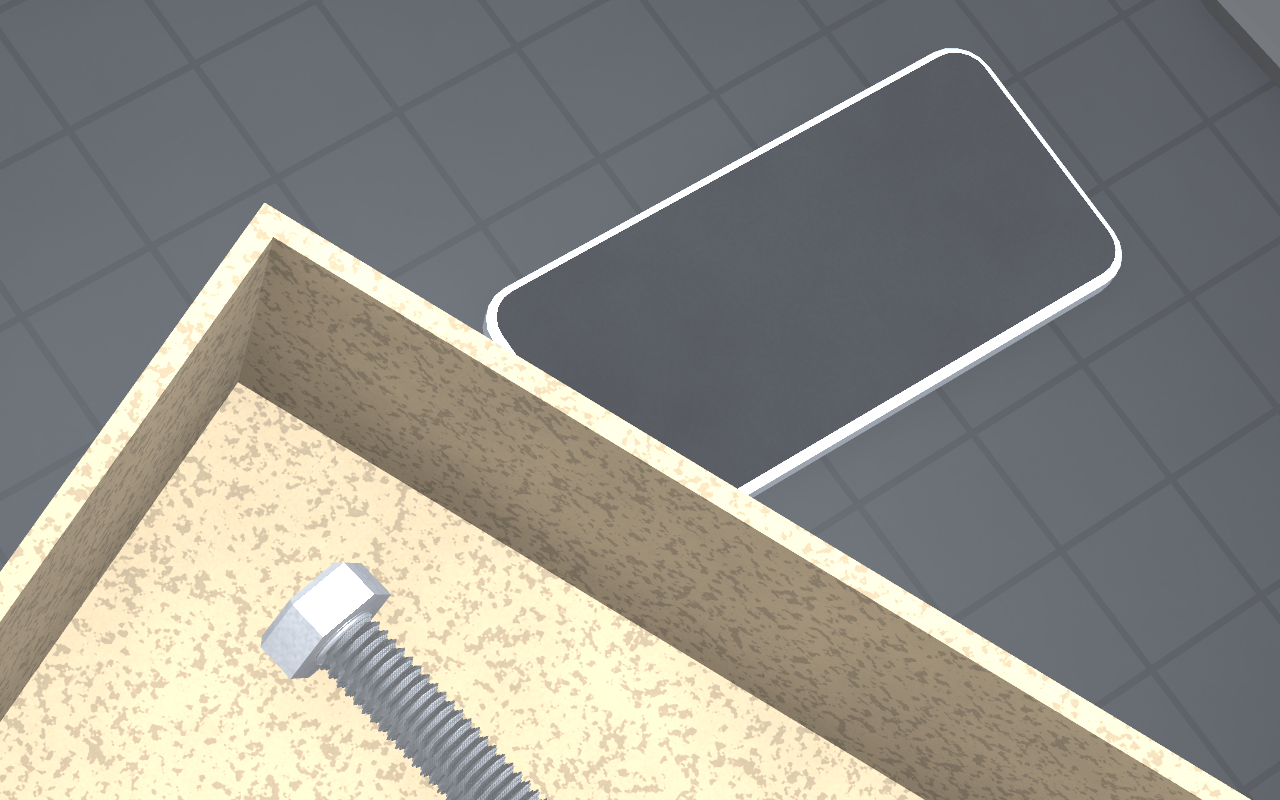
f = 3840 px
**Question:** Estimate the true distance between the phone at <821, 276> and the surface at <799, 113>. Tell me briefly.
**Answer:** Around 47 mm, point to point.

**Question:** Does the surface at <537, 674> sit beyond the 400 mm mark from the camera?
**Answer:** yes

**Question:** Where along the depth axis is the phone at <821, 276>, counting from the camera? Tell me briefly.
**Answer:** That's 866 mm.

